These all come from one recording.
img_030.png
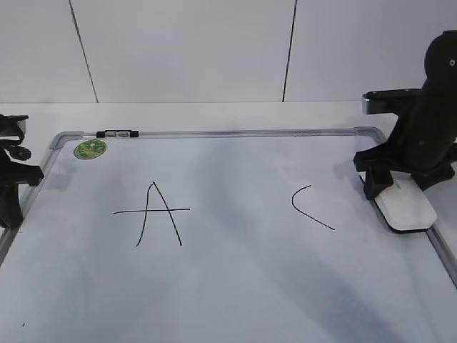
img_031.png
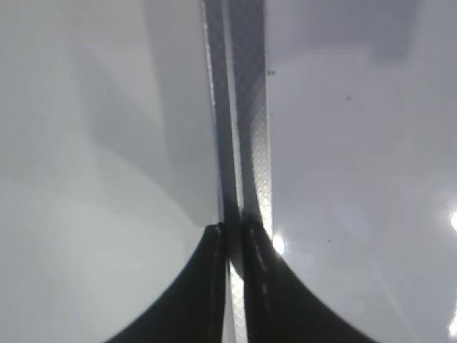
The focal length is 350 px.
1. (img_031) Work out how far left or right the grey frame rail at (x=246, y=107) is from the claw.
right: 3 mm
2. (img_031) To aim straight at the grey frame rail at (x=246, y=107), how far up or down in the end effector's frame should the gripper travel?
up: 53 mm
